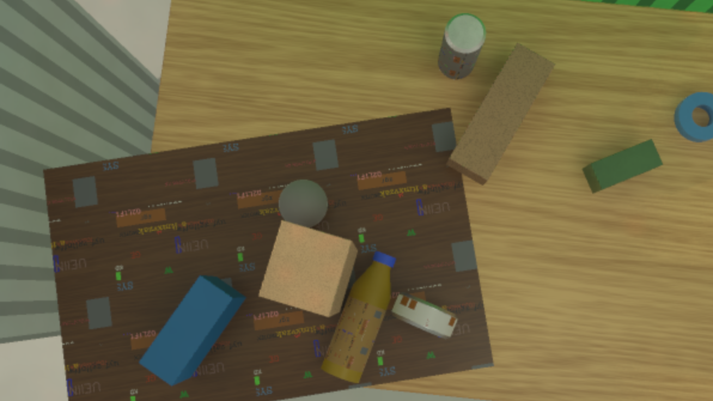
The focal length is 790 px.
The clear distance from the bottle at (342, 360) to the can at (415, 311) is 0.009m.
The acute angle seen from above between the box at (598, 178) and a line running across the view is 22 degrees.
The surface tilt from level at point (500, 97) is 0 degrees.
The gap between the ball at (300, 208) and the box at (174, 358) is 0.118m.
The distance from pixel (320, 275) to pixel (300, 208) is 0.187m.
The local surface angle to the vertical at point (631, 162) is 90 degrees.
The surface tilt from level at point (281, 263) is 0 degrees.
